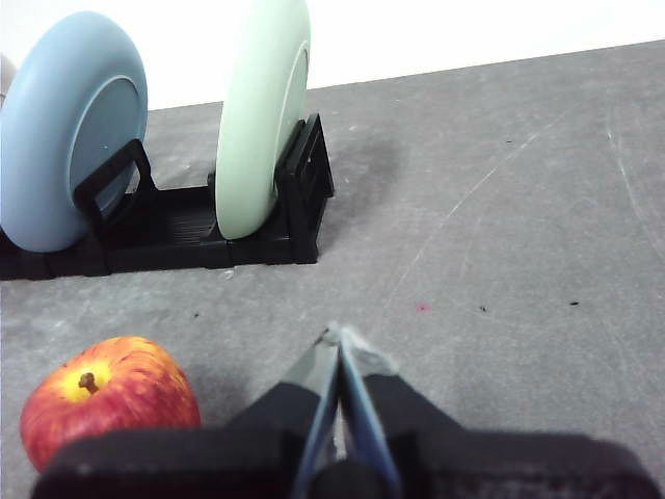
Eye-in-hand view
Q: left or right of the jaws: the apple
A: left
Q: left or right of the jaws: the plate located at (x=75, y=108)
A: left
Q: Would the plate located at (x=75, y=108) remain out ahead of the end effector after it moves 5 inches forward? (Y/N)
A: Y
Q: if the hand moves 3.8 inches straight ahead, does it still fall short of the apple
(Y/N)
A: N
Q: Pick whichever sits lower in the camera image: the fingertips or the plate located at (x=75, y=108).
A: the fingertips
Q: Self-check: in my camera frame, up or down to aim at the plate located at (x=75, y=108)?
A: up
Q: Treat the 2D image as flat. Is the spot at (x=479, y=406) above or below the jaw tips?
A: below
